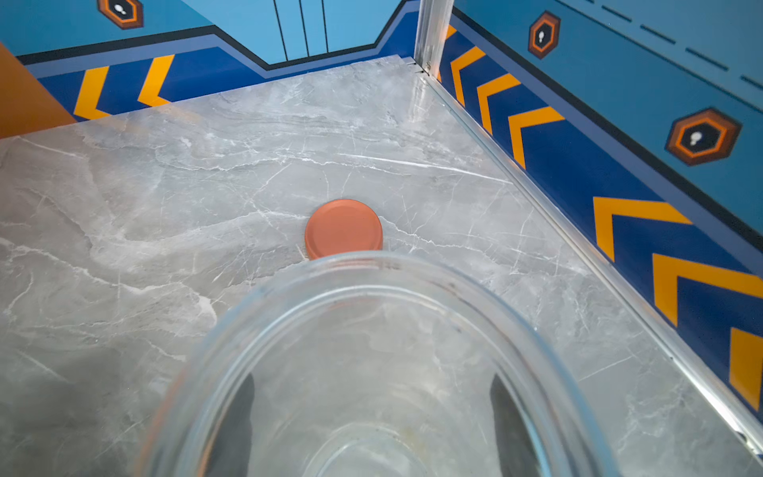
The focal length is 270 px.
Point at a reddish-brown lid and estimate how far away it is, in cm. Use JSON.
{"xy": [343, 227], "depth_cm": 28.4}
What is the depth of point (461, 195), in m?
0.33
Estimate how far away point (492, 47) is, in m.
0.40
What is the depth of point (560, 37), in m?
0.31
